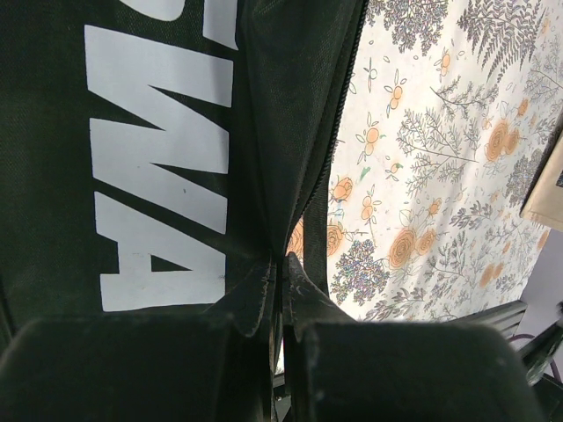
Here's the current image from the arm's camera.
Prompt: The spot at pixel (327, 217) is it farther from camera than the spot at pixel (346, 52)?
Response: Yes.

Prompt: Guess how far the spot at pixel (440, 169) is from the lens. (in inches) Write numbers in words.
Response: Thirteen inches.

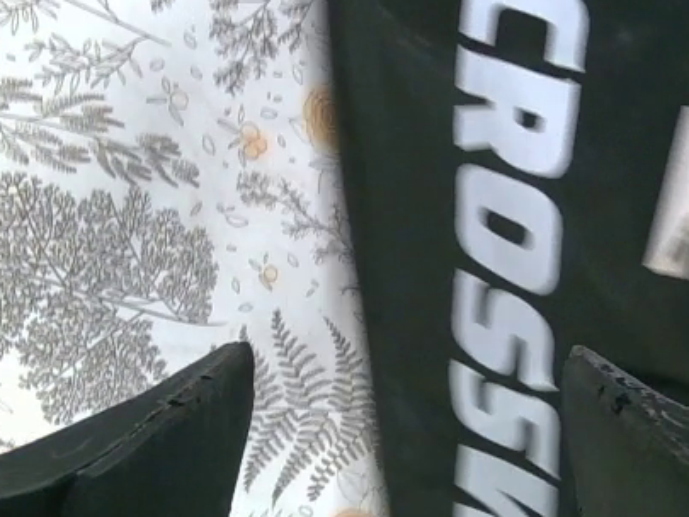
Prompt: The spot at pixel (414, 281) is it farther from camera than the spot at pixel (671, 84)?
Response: Yes.

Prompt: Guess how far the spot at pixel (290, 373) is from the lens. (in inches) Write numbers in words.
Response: Fourteen inches.

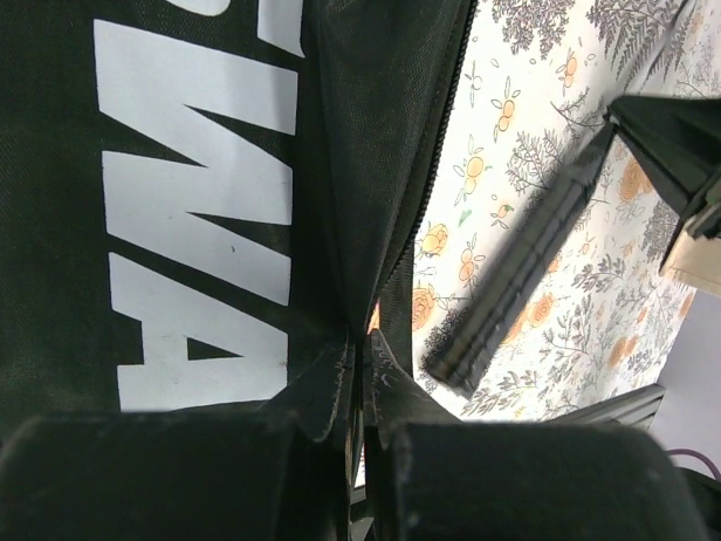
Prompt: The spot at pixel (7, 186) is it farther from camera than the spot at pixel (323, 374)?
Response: Yes.

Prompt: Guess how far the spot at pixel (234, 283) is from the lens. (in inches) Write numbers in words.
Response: Seven inches.

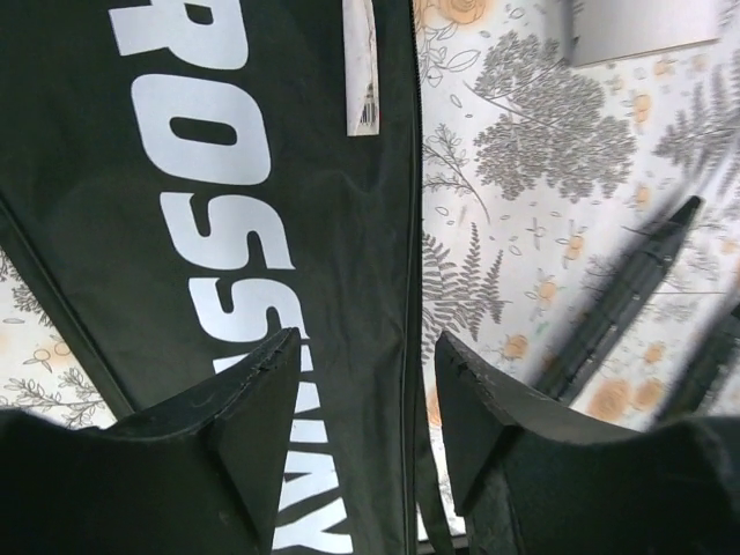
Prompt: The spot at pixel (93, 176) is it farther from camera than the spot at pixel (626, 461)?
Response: Yes.

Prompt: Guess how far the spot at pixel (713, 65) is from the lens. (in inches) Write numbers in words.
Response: Twelve inches.

